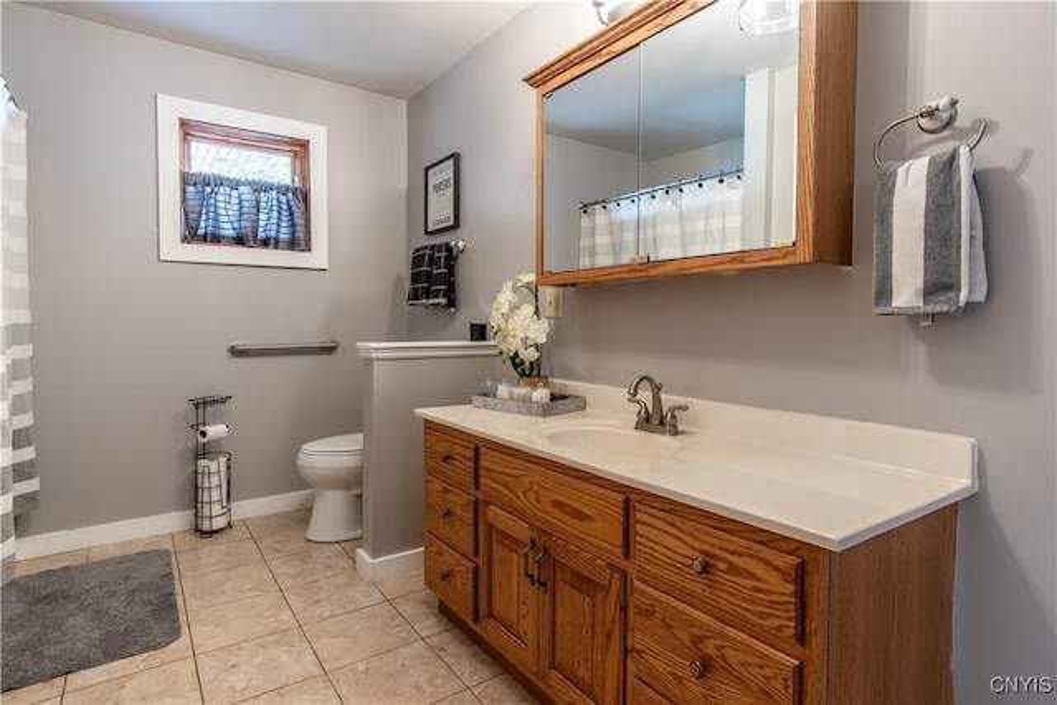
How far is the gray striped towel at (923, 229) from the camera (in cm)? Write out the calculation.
Opposite edges: (932, 153), (932, 314)
Physical size: about 32.0 cm
Apparent size = 314 - 153 = 161 px
Focal length: about 560 px
Distance from the camera = focal length * physical size / apparent size = 560 * 32.0 / 161 = 111.3 cm
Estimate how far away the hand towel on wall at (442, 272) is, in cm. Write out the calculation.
Opposite edges: (448, 241), (445, 309)
Physical size: about 34.8 cm
Apparent size = sqrt((448 - 445)^2 + (309 - 241)^2) = 68 px
Distance from the camera = focal length * physical size / apparent size = 560 * 34.8 / 68 = 286.6 cm
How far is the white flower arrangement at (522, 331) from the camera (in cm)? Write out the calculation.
Opposite edges: (505, 280), (535, 376)
Physical size: about 37.0 cm
Apparent size = sqrt((535 - 505)^2 + (376 - 280)^2) = 101 px
Distance from the camera = focal length * physical size / apparent size = 560 * 37.0 / 101 = 205.1 cm
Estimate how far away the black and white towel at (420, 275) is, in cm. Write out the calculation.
Opposite edges: (423, 245), (418, 304)
Physical size: about 32.5 cm
Apparent size = sqrt((423 - 418)^2 + (304 - 245)^2) = 59 px
Distance from the camera = focal length * physical size / apparent size = 560 * 32.5 / 59 = 308.5 cm
